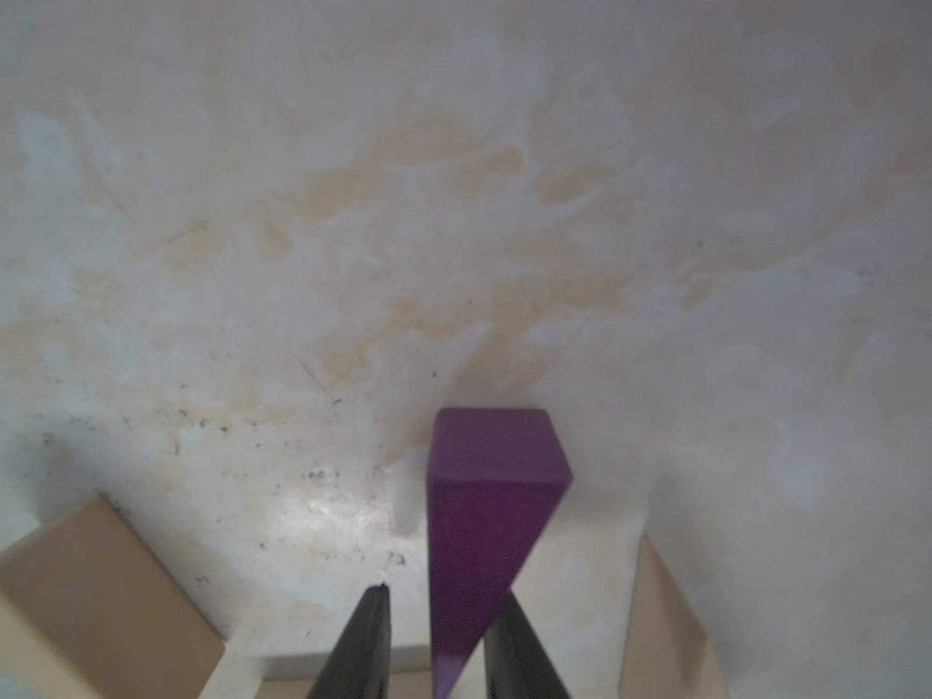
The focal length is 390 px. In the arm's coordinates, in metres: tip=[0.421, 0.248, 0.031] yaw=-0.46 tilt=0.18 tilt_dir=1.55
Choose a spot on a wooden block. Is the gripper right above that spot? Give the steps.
Wooden block: pixel (73, 610)
Going straight down, the gripper lands at: (443, 582)
Offset right in the image ≈ -0.091 m
Offset up in the image ≈ -0.007 m
Image right, in the arm's axes = (cos(yaw), sin(yaw)) = (cos(-0.46), sin(-0.46)) = (0.896, -0.444)
Image up, in the arm's axes = (-sin(yaw), cos(yaw)) = (0.444, 0.896)
Move = offset right × image right + offset up × image up = -0.091 × (0.896, -0.444) + (-0.007) × (0.444, 0.896) = (-0.085, 0.034) m
New position = tip + move = (0.421, 0.248) + (-0.085, 0.034) = (0.336, 0.282) m
Length of the move = √((-0.085)² + 0.034²) = 0.092 m
Lined up (within 0.02 m)? 0.092 ≥ 0.02, so no
